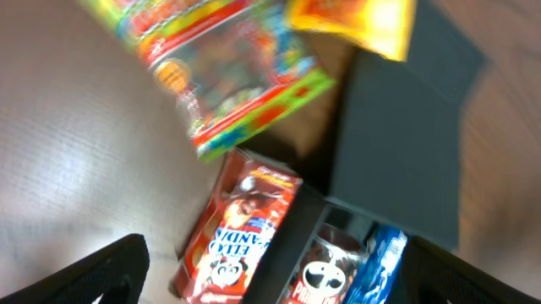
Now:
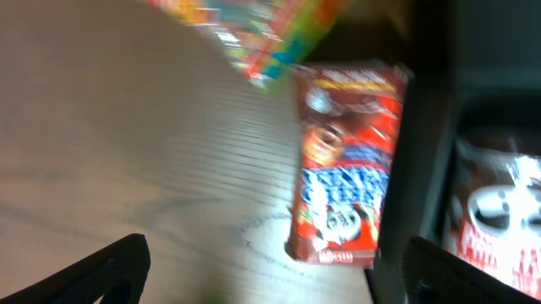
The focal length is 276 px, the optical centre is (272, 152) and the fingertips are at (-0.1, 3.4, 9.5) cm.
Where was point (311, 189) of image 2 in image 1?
[217, 242]
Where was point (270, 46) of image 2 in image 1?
[220, 127]
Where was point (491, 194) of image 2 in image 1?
[317, 266]
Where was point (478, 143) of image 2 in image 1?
[317, 232]
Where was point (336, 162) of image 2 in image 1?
[242, 227]
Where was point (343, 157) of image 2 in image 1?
[247, 224]
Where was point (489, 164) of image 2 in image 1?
[322, 247]
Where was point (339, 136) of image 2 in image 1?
[250, 209]
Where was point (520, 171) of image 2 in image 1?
[333, 254]
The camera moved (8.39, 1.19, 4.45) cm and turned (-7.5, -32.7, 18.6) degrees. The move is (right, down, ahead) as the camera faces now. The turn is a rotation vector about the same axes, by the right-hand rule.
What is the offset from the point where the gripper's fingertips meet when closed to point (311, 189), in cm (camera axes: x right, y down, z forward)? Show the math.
Same point in image 1: (217, 242)
Lens distortion: small
Without the rotation = (217, 242) rotated by (7.5, 32.7, -18.6) degrees = (405, 195)
Disparity in x = 405 - 311 = 94 px
Pixels from centre = 405 - 272 = 133 px
Depth = (focal length * move right - pixels from centre * move ahead) / disparity = (276 * 8.39 - 133 * 4.45) / 94 = (2315.64 - 591.85) / 94 = 1723.79 / 94 = 18.3 cm
Right of the camera = (x - centre x) * depth / focal length = (311 - 272) * 18.3 / 276 = 2.6 cm
Down from the camera = (y - centre y) * depth / focal length = (189 - 152) * 18.3 / 276 = 2.5 cm
Offset = (right, down, depth) - fingertips = (2.6, 2.5, 18.3) - (-0.1, 3.4, 9.5) = (2.7, -0.9, 8.8) cm
Would closing now pinch that exact spot? no
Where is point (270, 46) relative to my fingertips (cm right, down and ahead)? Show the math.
Same point in image 1: (220, 127)
Lens distortion: small
Without the rotation = (220, 127) rotated by (7.5, 32.7, -18.6) degrees = (369, 79)
Disparity in x = 369 - 270 = 99 px
Pixels from centre = 369 - 272 = 97 px
Depth = (focal length * move right - pixels from centre * move ahead) / disparity = (276 * 8.39 - 97 * 4.45) / 99 = (2315.64 - 431.65) / 99 = 1883.99 / 99 = 19.0 cm
Right of the camera = (x - centre x) * depth / focal length = (270 - 272) * 19.0 / 276 = -0.1 cm
Down from the camera = (y - centre y) * depth / focal length = (46 - 152) * 19.0 / 276 = -7.3 cm
Offset = (right, down, depth) - fingertips = (-0.1, -7.3, 19.0) - (-0.1, 3.4, 9.5) = (0.0, -10.7, 9.5) cm
Would closing now pinch that exact spot? no
